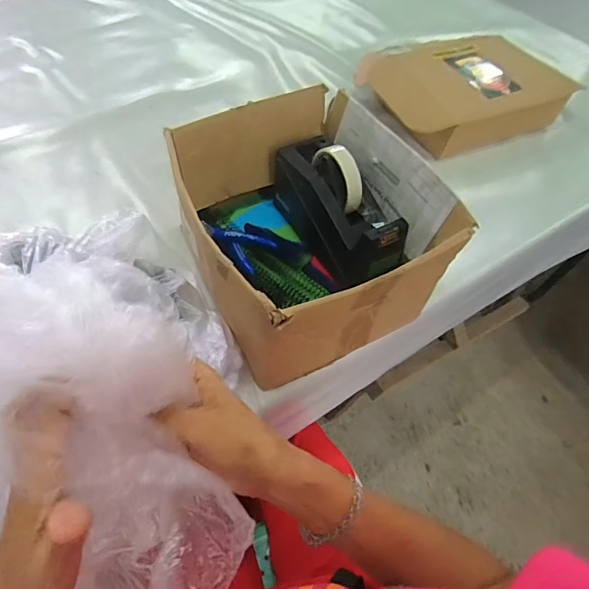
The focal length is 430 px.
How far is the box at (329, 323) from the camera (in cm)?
51.7
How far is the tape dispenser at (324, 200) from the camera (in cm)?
53.5
